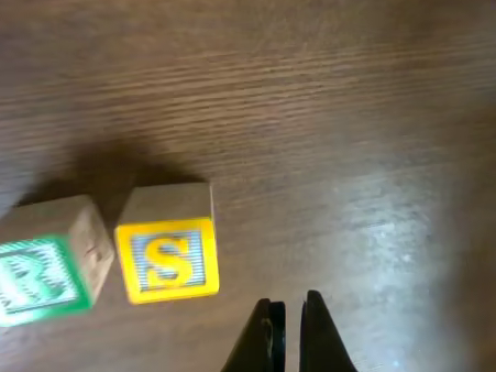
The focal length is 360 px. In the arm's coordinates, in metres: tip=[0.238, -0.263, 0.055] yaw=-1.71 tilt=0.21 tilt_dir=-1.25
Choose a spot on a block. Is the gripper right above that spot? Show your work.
Block: at (35, 262)
Spot straight below the gripper: (250, 218)
Offset right in the picture ~ -0.071 m
Offset up in the picture ~ 0.004 m
Picture right, in the arm's axes = (cos(yaw), sin(yaw)) = (cos(-1.71), sin(-1.71)) = (-0.139, -0.990)
Picture up, in the arm's axes = (-sin(yaw), cos(yaw)) = (0.990, -0.139)
Move = offset right * picture right + offset up * picture up = -0.071 * (-0.139, -0.990) + 0.004 * (0.990, -0.139) = (0.014, 0.070) m
New position = tip + move = (0.238, -0.263) + (0.014, 0.070) = (0.252, -0.193) m
Length of the move = sqrt(0.014**2 + 0.070**2) = 0.071 m
Lined up (within 0.02 m)? 0.071 >= 0.02, so no
